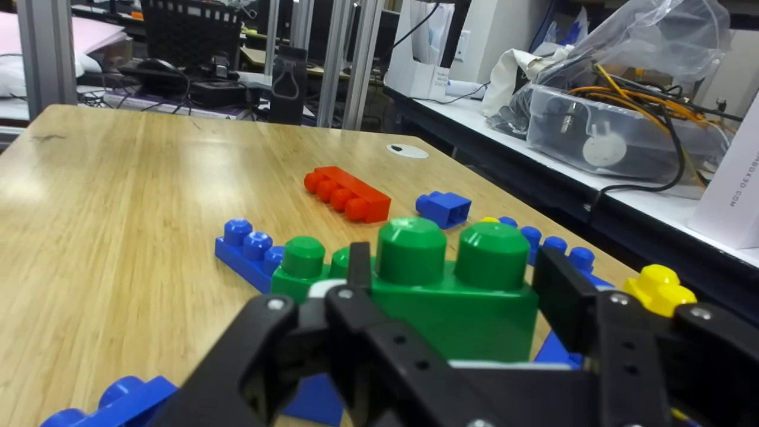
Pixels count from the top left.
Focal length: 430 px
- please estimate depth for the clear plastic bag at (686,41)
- about 35.0 in
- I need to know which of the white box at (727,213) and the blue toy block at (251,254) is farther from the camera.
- the white box
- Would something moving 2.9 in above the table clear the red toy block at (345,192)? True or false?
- true
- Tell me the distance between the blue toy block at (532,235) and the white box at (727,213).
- about 12.2 in
